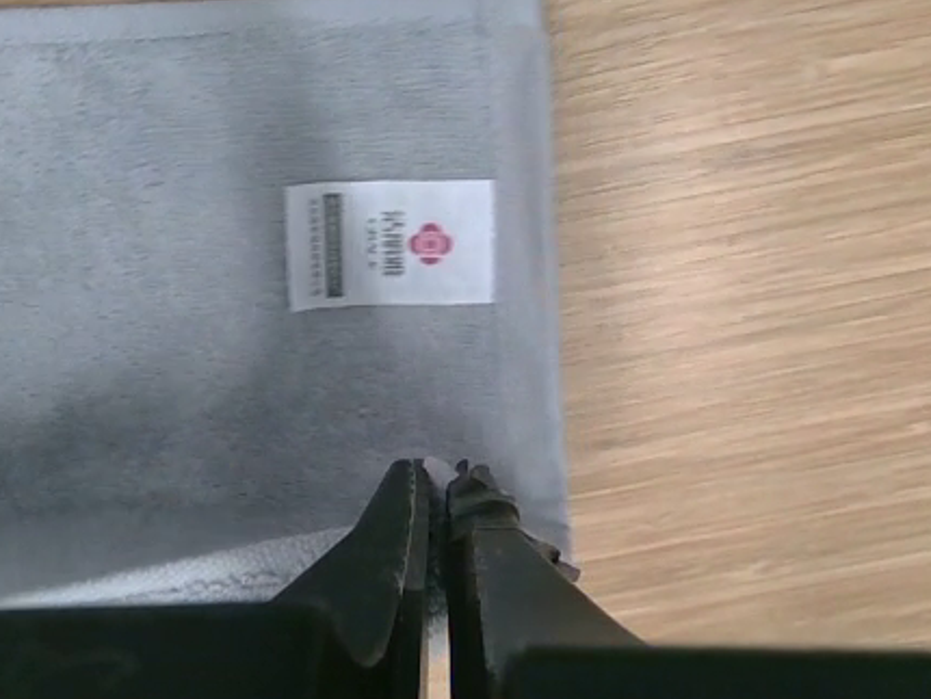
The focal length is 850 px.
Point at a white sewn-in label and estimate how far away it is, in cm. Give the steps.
Pixel: (379, 243)
Endpoints: (289, 247), (492, 240)
Span in pixels = √((492 - 289)² + (247 - 240)²) = 203 px
Real span ≈ 4.8 cm
Depth = focal length × real span / span in pixels = 850 × 4.8 / 203 = 20.1 cm
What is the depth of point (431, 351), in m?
0.210
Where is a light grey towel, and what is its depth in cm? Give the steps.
Pixel: (44, 375)
Endpoints: (140, 7), (164, 565)
Span in pixels = √((164 - 140)² + (565 - 7)²) = 559 px
Real span ≈ 13.2 cm
Depth = focal length × real span / span in pixels = 850 × 13.2 / 559 = 20.1 cm
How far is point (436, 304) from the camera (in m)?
0.207
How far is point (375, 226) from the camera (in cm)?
20.0
